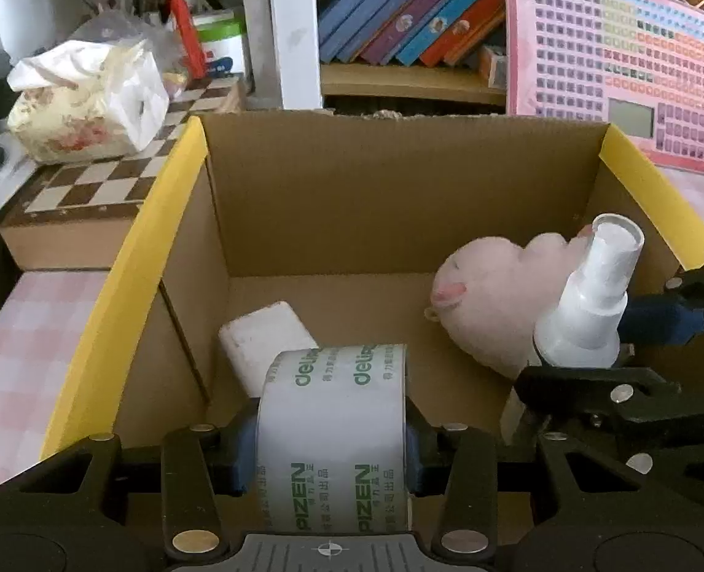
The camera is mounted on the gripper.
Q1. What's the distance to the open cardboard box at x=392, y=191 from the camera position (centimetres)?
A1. ~25.7 cm

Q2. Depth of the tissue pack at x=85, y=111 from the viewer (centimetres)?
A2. ~28.2 cm

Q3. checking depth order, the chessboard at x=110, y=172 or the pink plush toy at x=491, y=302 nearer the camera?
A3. the pink plush toy

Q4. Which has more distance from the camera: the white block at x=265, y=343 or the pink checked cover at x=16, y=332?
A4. the pink checked cover

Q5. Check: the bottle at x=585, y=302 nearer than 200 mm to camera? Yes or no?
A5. yes

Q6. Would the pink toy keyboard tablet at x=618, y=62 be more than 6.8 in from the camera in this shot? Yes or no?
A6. yes

